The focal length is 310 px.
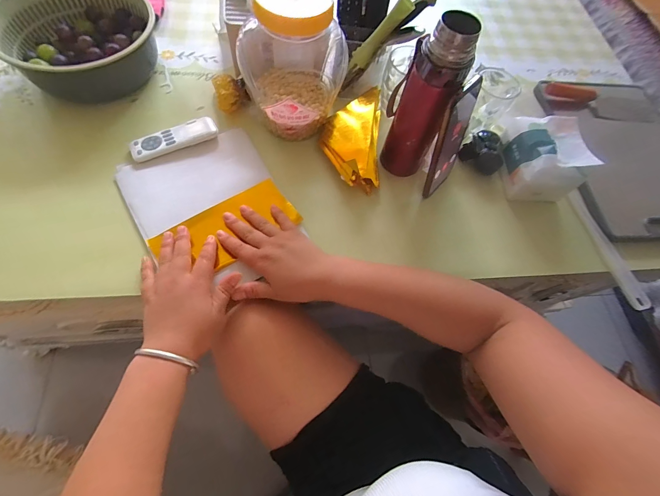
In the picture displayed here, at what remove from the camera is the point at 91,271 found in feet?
1.309

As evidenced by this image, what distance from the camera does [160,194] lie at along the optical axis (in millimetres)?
448

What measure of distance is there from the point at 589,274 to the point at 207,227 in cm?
57.3

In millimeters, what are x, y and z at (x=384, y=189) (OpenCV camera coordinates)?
(86, -93, 498)

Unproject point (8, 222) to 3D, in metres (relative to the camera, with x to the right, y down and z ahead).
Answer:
(-0.413, -0.032, 0.405)

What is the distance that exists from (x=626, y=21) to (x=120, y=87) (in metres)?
1.443

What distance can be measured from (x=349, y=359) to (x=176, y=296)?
241 mm

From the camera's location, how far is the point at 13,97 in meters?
0.498

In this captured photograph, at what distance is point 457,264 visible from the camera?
18.10 inches

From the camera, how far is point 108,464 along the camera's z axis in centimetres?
26.0

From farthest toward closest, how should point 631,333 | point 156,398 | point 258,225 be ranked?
point 631,333
point 258,225
point 156,398

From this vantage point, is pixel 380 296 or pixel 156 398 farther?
pixel 380 296

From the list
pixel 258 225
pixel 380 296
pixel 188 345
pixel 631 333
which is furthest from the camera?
pixel 631 333

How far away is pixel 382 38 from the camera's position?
48.4cm

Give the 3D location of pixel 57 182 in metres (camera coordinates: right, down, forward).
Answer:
(-0.387, -0.093, 0.448)

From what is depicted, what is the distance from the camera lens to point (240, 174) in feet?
1.554

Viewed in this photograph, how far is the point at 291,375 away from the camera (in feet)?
1.250

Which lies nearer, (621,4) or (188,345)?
(188,345)

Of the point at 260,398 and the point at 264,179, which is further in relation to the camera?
the point at 264,179

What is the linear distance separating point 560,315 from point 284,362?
3.622ft

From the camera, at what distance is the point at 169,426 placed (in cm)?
29.6

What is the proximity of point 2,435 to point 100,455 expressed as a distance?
37.0 centimetres

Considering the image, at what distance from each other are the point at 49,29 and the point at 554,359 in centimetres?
85.6
